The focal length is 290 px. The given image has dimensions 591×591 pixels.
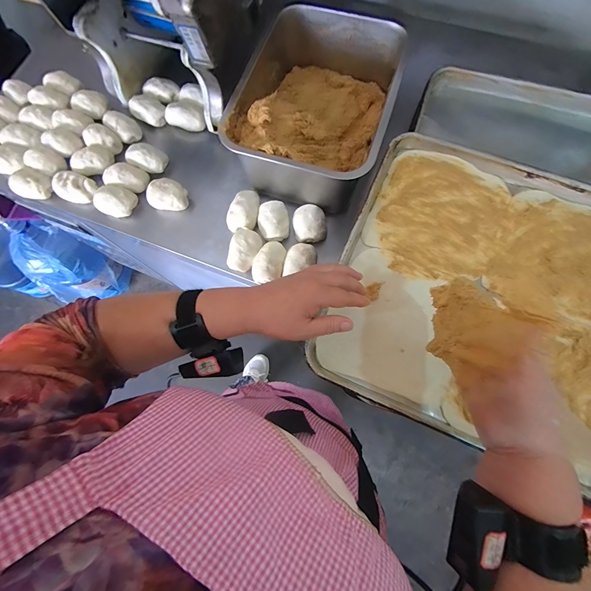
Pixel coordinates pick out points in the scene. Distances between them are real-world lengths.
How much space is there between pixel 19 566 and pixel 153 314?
0.660 ft

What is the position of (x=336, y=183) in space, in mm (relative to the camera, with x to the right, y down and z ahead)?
(78, -212, 556)

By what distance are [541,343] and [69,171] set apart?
2.727ft

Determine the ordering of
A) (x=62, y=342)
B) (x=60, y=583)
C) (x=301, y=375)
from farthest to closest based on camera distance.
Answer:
1. (x=301, y=375)
2. (x=62, y=342)
3. (x=60, y=583)

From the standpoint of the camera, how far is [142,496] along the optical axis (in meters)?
0.180

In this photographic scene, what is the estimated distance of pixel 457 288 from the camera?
0.320m

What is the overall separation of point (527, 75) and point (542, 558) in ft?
3.028

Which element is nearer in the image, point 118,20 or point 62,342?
point 62,342

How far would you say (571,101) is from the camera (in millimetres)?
512

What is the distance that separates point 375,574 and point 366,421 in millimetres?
1115

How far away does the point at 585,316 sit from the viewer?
0.399 meters

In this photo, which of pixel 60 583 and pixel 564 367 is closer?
pixel 60 583

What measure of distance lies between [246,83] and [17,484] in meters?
0.593

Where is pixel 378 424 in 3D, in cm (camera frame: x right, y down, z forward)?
(34.1, 53.3, 121.2)

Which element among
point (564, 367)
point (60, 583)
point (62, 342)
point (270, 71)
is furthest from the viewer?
point (270, 71)

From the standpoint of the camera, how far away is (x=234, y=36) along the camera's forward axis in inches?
21.23

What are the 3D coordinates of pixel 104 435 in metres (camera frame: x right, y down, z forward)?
(-0.132, 0.097, 0.204)

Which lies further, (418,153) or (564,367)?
(418,153)

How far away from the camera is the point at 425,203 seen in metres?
0.454

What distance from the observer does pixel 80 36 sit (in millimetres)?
538

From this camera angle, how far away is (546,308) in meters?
0.239

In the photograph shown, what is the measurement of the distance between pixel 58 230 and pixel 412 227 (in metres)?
1.210

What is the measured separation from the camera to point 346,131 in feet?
1.986
